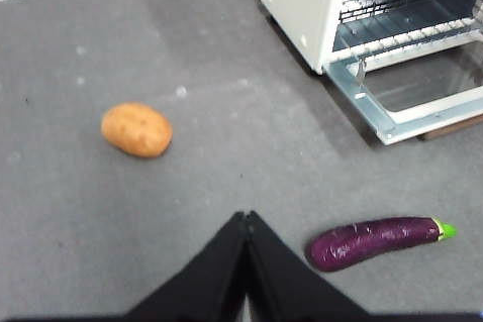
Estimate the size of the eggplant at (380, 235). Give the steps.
Physical size ≈ 15.1 cm
Endpoints: (307, 257), (437, 219)
Size in pixels = √((437 - 307)² + (257 - 219)²) = 135 px
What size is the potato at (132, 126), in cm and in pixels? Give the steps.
Physical size ≈ 8.9 cm
Endpoints: (105, 113), (168, 144)
Size in pixels = √((168 - 105)² + (144 - 113)²) = 70 px
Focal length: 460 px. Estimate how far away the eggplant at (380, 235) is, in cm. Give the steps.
Distance = focal length · physical size / size in pixels = 460 · 15.1 / 135 = 51.5 cm
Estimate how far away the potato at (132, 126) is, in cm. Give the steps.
Distance = focal length · physical size / size in pixels = 460 · 8.9 / 70 = 58.5 cm
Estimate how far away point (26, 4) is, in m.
0.786
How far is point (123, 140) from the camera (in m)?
0.552
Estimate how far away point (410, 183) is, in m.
0.566
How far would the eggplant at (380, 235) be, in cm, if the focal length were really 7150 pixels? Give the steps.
Distance = focal length · physical size / size in pixels = 7150 · 15.1 / 135 = 799.7 cm
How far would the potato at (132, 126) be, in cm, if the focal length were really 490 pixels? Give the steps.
Distance = focal length · physical size / size in pixels = 490 · 8.9 / 70 = 62.3 cm
